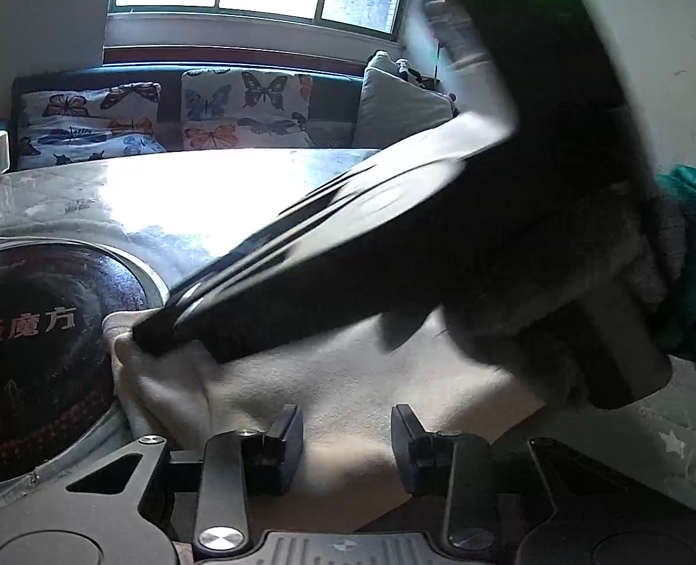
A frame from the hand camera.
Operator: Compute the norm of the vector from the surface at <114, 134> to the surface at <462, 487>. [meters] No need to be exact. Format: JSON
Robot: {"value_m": 1.73}
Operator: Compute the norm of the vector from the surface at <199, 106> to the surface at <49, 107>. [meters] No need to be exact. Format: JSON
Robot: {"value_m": 0.65}
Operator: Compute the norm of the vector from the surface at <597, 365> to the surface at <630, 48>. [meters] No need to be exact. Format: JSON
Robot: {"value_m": 2.26}
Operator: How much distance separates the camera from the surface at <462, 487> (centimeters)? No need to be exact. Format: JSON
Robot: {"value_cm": 8}
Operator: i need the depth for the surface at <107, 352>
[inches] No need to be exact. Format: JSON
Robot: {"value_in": 8}
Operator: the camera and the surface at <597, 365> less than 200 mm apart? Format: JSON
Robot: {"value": true}
